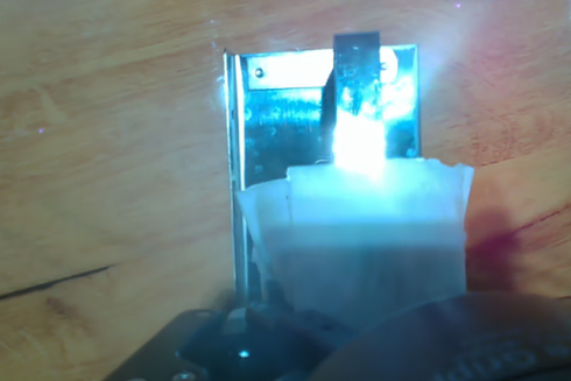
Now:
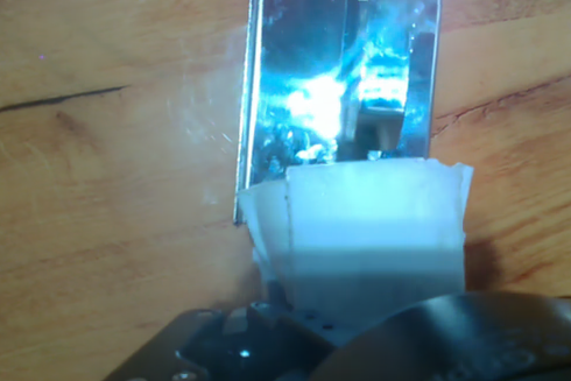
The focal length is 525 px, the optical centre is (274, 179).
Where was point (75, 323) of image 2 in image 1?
out of view
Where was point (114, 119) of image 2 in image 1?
[104, 299]
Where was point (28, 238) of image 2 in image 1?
out of view
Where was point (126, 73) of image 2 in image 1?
[112, 252]
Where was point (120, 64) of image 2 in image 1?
[106, 244]
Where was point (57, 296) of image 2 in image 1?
out of view
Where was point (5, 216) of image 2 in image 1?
out of view
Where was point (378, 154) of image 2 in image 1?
hidden
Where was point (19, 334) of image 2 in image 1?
out of view
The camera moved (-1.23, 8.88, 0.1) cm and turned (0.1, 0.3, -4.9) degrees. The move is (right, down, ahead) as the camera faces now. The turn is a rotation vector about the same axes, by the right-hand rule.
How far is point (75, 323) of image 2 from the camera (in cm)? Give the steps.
Same point in image 1: out of view, so can't triangulate
Depth by eye: about 28.1 cm
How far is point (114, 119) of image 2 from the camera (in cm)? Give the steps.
Same point in image 1: (104, 299)
Lens distortion: small
Without the rotation = (104, 299) rotated by (-0.1, -0.3, 4.9) degrees = (91, 285)
Parallax in y = 285 - 119 = 166 px
Pixels from centre = 285 - 179 = 106 px
Depth = (focal length * move down - pixels from centre * move ahead) / parallax = (525 * 8.88 - 106 * 0.1) / 166 = (4662 - 10.6) / 166 = 4651.4 / 166 = 28.0 cm
